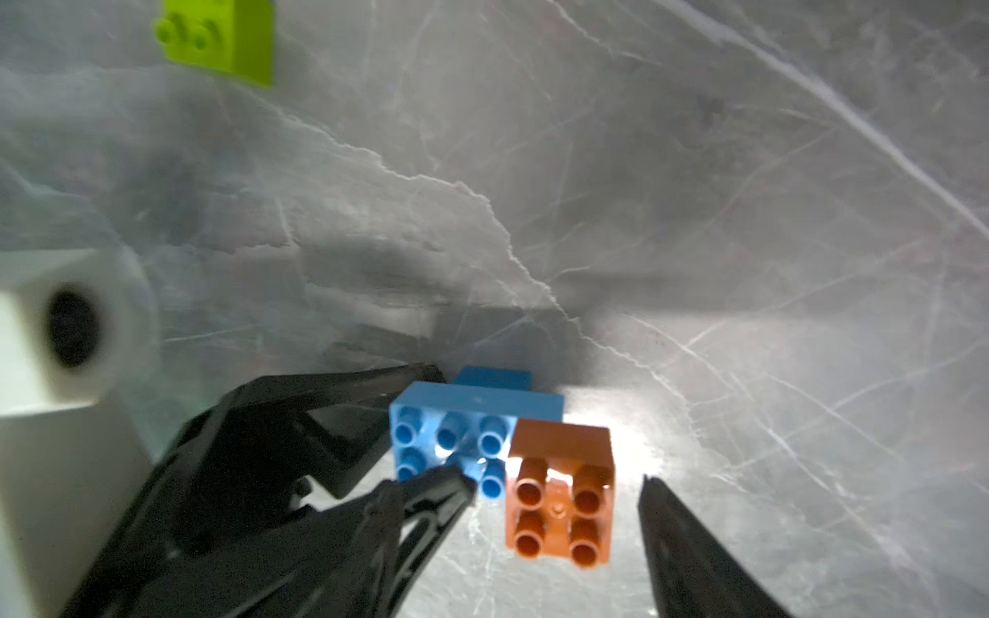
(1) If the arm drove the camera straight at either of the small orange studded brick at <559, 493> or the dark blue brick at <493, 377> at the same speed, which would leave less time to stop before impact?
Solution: The small orange studded brick.
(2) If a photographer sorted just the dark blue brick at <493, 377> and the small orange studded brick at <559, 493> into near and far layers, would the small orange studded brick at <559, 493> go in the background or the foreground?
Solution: The foreground.
